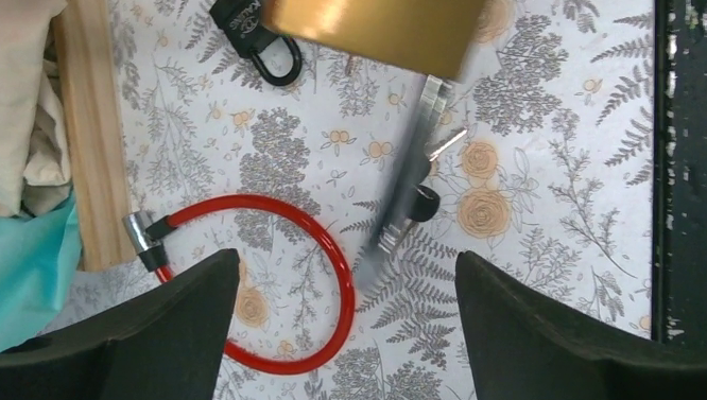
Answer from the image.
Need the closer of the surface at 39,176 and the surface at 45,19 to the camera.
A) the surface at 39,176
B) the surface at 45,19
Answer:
B
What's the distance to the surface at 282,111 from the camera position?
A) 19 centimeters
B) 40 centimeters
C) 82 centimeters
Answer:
B
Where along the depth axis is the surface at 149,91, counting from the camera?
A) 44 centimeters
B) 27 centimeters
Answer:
A
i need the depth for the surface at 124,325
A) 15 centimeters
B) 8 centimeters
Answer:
B
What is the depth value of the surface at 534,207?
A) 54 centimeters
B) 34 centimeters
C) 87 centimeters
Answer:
B
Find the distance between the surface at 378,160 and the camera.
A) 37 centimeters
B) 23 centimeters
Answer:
A
